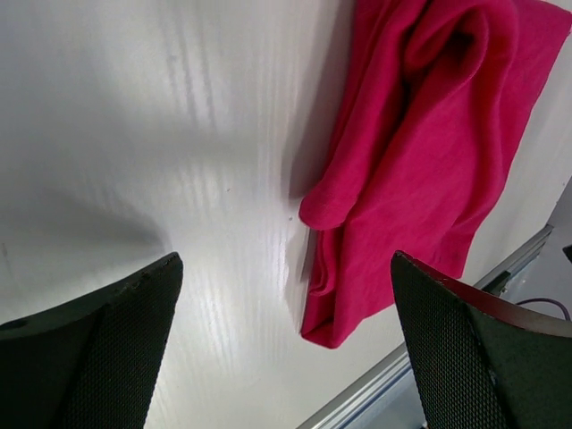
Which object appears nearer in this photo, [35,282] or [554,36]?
[35,282]

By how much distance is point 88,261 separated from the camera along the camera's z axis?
134 mm

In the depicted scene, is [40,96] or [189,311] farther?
[189,311]

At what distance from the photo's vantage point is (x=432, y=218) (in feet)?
0.855

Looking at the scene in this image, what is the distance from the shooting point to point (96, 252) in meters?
0.135

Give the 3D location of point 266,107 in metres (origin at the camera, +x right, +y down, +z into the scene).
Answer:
(-0.010, -0.048, 0.153)

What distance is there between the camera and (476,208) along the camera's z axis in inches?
10.82

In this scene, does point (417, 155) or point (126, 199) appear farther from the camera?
point (417, 155)

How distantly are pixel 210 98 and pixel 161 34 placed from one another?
2.8 centimetres

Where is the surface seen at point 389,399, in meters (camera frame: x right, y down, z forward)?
(0.151, 0.276, 0.523)

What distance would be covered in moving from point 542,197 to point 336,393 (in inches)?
18.27

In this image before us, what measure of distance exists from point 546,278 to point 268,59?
0.907m

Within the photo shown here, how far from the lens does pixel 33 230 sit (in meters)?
0.117

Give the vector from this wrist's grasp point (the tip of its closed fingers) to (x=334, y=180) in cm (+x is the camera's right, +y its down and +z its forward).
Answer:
(2.4, -3.6, 2.0)

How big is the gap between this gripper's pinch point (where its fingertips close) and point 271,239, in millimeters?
46

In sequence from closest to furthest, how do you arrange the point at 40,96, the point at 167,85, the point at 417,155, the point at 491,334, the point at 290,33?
the point at 491,334 → the point at 40,96 → the point at 167,85 → the point at 290,33 → the point at 417,155

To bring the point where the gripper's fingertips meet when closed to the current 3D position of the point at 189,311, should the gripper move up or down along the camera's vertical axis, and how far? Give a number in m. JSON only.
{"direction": "down", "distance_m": 0.031}

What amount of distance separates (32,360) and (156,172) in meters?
0.084

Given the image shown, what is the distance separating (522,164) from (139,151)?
44.7 centimetres

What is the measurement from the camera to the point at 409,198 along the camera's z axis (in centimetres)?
20.6

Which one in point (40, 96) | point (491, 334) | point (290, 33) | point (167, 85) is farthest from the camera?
point (290, 33)

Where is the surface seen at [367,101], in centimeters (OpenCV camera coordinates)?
(3.5, -5.1, 15.4)

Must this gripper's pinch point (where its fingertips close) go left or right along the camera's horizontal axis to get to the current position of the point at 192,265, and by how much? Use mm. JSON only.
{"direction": "left", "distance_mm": 45}

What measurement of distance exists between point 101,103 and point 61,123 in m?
0.014

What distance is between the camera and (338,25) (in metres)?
0.156

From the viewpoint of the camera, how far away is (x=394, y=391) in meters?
0.523

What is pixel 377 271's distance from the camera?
9.93 inches
